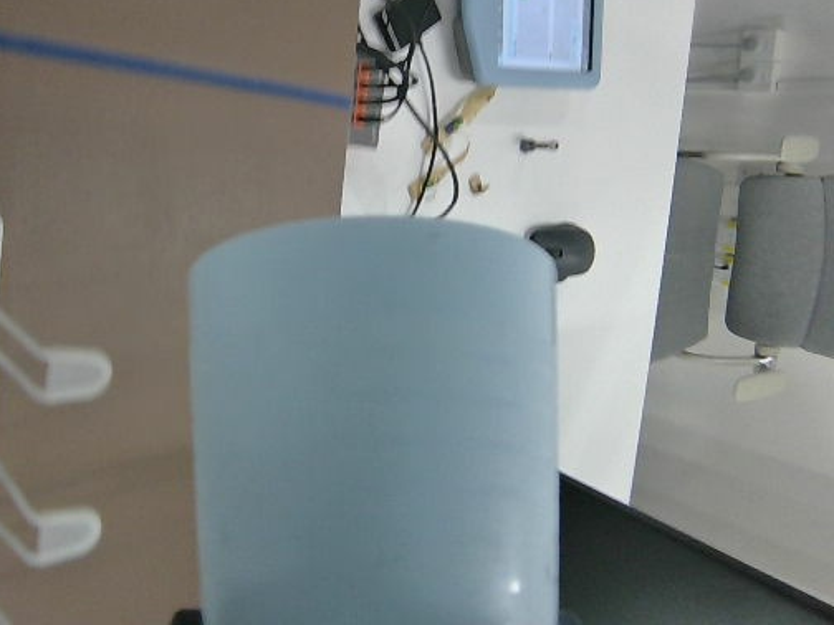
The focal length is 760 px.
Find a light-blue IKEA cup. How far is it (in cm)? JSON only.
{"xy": [373, 356], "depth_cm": 10.3}
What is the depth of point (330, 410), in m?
0.104
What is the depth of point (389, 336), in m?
0.104
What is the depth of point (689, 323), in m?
1.839
